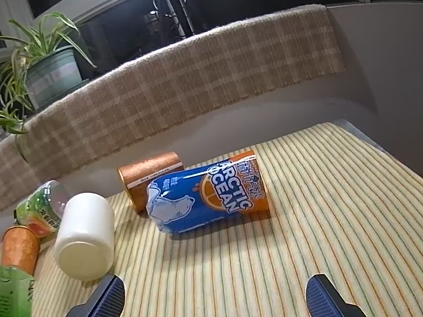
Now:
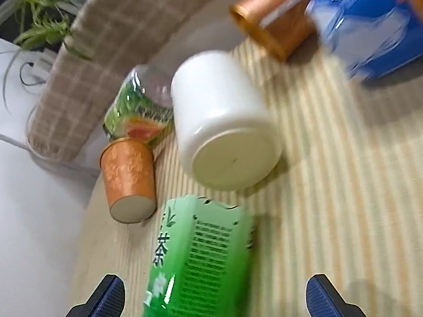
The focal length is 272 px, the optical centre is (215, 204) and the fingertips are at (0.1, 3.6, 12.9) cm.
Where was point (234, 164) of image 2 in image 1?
[82, 266]
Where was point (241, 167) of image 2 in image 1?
[86, 268]
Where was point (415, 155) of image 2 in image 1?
[180, 278]
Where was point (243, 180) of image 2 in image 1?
[86, 275]
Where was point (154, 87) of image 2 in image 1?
[57, 201]
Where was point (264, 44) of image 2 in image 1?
[132, 198]
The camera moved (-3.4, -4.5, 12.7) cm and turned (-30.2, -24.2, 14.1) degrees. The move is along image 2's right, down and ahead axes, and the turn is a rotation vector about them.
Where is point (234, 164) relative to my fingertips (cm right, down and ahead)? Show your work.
Same point in image 1: (82, 266)
Lens distortion: too large to triangulate
Estimated depth ≈ 17.3 cm
Right of the camera = (x - centre x) · depth / focal length = (234 - 215) · 17.3 / 272 = 1.2 cm
Down from the camera = (y - centre y) · depth / focal length = (164 - 204) · 17.3 / 272 = -2.5 cm
From the fingertips = (right, down, depth) - fingertips = (1.2, -2.5, 17.3) - (0.1, 3.6, 12.9) = (1.1, -6.1, 4.4) cm
Would the fingertips close on that exact spot? no
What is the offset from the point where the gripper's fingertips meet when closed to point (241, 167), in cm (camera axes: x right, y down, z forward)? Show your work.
Same point in image 1: (86, 268)
Lens distortion: too large to triangulate
Estimated depth ≈ 17.7 cm
Right of the camera = (x - centre x) · depth / focal length = (241 - 215) · 17.7 / 272 = 1.7 cm
Down from the camera = (y - centre y) · depth / focal length = (167 - 204) · 17.7 / 272 = -2.4 cm
From the fingertips = (right, down, depth) - fingertips = (1.7, -2.4, 17.7) - (0.1, 3.6, 12.9) = (1.6, -6.0, 4.8) cm
Would the fingertips close on that exact spot? no
